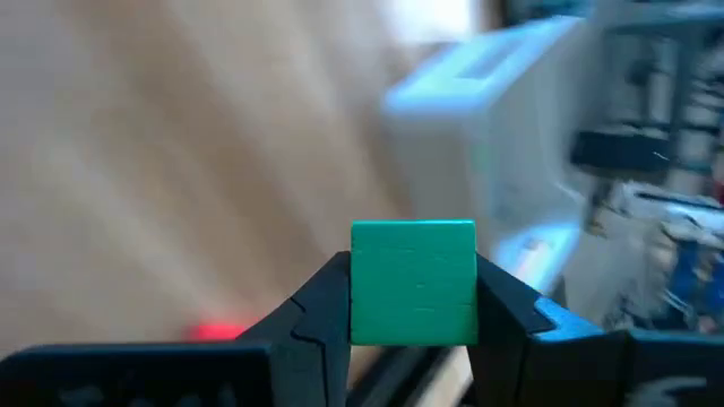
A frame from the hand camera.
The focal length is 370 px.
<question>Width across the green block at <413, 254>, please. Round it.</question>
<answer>Approximately 0.03m</answer>
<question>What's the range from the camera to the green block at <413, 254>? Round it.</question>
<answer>Approximately 0.09m</answer>
